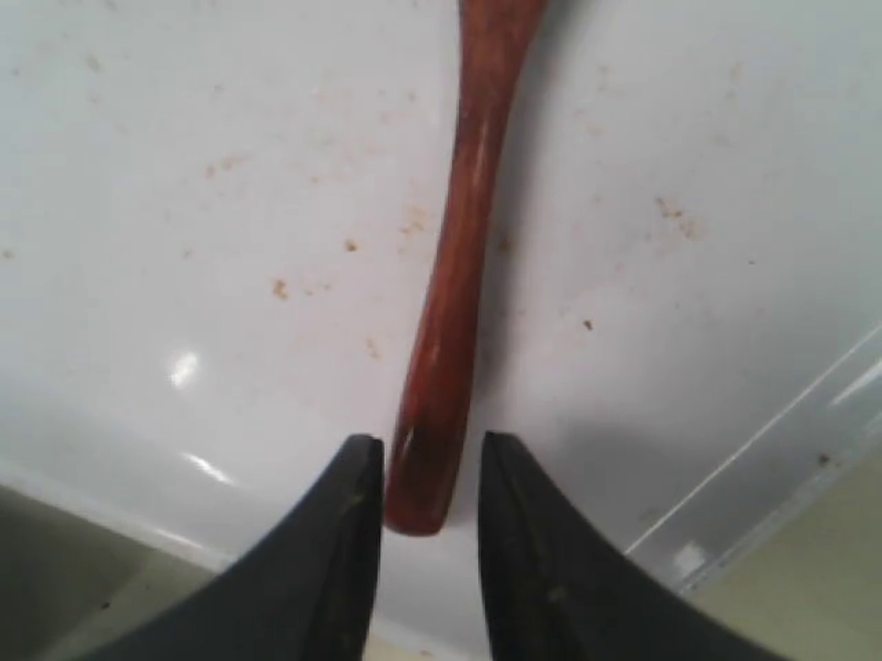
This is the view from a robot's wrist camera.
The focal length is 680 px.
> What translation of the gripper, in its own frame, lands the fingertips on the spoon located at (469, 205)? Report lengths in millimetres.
Travel 6 millimetres right, 46 millimetres up and 17 millimetres forward.
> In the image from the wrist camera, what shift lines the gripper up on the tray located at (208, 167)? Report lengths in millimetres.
Shift 39 millimetres left and 53 millimetres up.
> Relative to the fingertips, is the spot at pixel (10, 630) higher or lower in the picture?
The spot at pixel (10, 630) is lower in the picture.
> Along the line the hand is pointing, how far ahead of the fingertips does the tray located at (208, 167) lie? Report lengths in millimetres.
17 millimetres ahead.
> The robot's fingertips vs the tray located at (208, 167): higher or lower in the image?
In the image, the robot's fingertips appear lower than the tray located at (208, 167).
